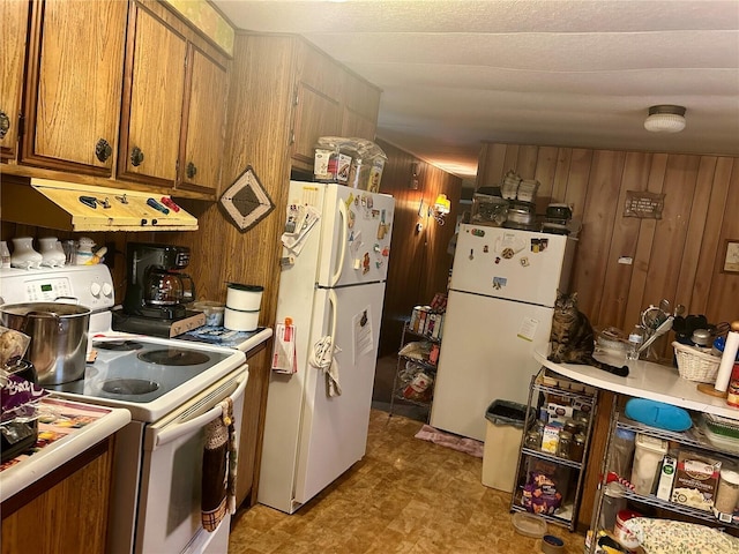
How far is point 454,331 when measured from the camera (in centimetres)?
387

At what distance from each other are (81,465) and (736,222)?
4.28m

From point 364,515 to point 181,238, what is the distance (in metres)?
1.60

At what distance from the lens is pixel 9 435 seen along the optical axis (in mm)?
1050

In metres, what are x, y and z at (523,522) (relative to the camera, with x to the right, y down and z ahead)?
(0.77, 1.22, 2.79)

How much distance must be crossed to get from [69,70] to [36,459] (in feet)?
3.43

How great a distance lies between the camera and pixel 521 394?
146 inches

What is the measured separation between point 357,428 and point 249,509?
732 mm

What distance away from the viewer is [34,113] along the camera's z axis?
56.8 inches

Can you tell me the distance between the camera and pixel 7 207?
1623 millimetres

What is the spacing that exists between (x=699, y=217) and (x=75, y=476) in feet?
13.7

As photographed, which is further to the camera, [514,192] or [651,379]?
[514,192]

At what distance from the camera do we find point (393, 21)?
2.08 metres

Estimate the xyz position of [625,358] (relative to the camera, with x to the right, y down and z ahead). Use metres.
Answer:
(1.38, 0.44, 3.03)

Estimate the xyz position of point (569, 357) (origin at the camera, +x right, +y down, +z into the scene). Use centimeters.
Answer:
(101, 40, 283)

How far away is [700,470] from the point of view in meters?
2.38

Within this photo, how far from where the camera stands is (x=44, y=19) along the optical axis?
1416 mm

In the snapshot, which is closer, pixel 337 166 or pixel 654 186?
pixel 337 166

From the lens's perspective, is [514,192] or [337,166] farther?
[514,192]

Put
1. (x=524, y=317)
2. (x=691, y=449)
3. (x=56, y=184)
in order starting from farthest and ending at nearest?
1. (x=524, y=317)
2. (x=691, y=449)
3. (x=56, y=184)

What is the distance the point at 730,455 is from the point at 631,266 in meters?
2.04

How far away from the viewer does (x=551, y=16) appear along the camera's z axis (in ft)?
6.10

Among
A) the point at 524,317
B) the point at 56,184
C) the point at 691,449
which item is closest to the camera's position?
the point at 56,184
